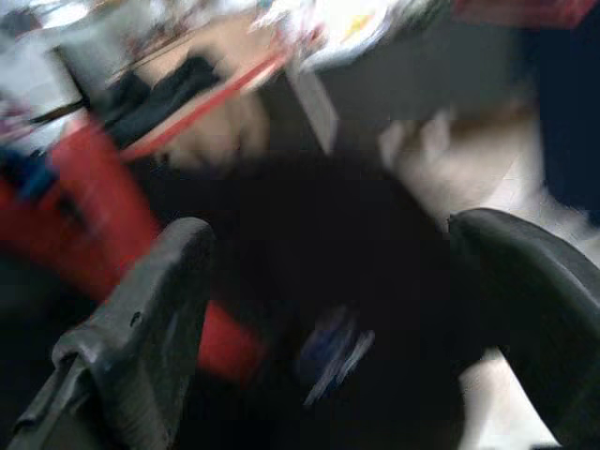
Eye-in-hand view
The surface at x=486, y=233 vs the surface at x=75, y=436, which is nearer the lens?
surface at x=75, y=436

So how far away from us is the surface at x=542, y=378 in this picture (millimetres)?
73

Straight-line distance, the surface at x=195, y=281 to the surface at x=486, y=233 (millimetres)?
68

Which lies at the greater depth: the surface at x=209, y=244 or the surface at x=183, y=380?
surface at x=209, y=244

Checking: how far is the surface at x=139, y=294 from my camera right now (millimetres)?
67

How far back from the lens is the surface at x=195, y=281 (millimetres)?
83

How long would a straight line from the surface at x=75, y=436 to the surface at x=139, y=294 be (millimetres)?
23

